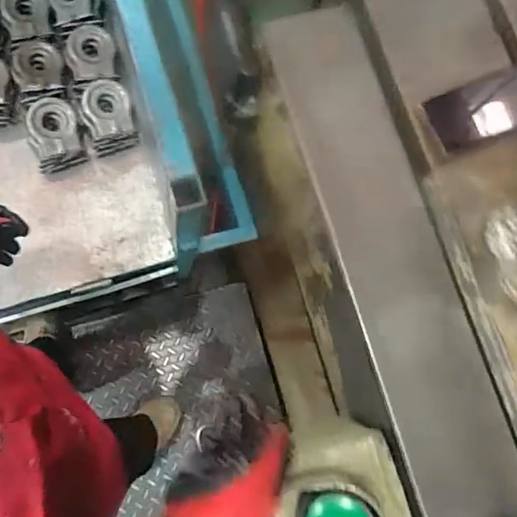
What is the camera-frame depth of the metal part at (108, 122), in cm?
101.7
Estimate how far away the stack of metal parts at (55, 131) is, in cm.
101.3
